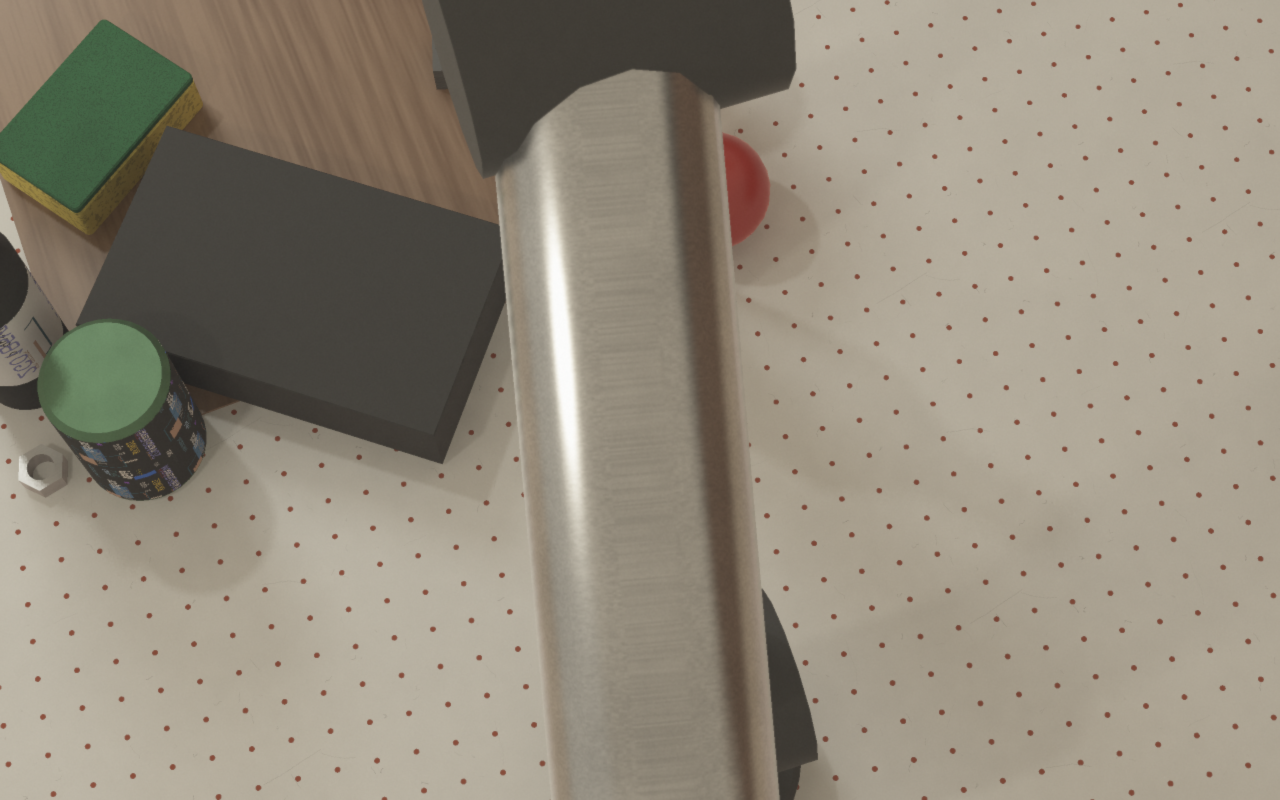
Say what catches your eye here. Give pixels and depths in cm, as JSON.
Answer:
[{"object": "nut", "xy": [38, 458], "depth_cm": 133.3}, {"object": "sponge", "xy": [96, 126], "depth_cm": 137.6}]

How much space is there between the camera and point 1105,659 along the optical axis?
50.66 inches

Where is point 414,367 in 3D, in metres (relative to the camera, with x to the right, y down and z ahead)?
(-0.131, -0.019, 1.303)

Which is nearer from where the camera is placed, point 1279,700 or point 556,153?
point 556,153

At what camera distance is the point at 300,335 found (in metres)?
1.31

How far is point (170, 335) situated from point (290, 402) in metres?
0.08

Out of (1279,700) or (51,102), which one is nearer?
(1279,700)

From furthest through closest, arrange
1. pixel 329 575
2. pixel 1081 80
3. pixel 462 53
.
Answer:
pixel 1081 80, pixel 329 575, pixel 462 53

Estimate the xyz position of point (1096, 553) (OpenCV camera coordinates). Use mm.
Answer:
(267, 90, 1309)

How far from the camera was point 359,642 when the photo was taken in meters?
1.30

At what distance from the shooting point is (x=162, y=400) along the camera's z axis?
1236 millimetres

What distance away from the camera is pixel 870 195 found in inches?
54.92

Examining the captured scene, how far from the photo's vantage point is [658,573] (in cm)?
65.4

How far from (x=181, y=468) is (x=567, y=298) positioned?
2.305 feet

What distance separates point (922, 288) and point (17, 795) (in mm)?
611

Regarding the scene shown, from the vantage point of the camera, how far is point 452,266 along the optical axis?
132.5 centimetres

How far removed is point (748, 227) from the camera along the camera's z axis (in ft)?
4.41

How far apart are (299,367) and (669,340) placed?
2.238 feet
